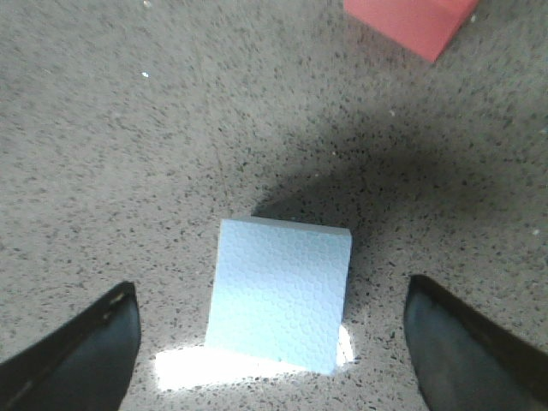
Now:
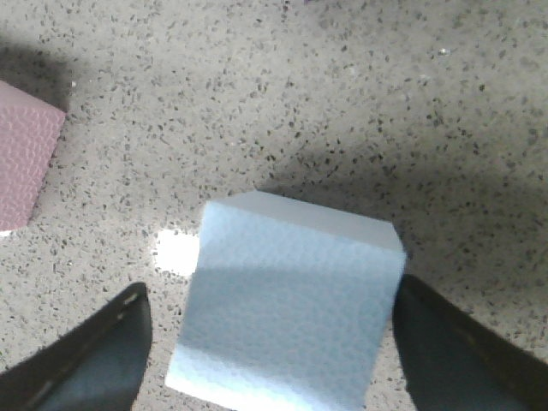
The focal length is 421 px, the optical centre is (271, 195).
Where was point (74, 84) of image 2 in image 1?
out of view
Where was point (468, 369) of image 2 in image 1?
on the gripper
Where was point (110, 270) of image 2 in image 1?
out of view
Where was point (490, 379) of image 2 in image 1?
on the gripper
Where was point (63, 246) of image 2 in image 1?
out of view
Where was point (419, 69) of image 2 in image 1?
out of view
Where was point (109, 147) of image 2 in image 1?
out of view
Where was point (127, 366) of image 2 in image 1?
on the gripper
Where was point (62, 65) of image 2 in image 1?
out of view
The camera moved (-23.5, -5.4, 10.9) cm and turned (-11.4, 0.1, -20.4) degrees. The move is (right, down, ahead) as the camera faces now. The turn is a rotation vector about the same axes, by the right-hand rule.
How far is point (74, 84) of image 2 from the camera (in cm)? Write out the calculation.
Match in image 1: out of view, so can't triangulate
Estimated depth ≈ 19.5 cm
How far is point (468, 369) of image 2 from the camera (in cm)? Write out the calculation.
Match in image 1: it moves with the camera, so can't triangulate
Estimated depth ≈ 7.9 cm
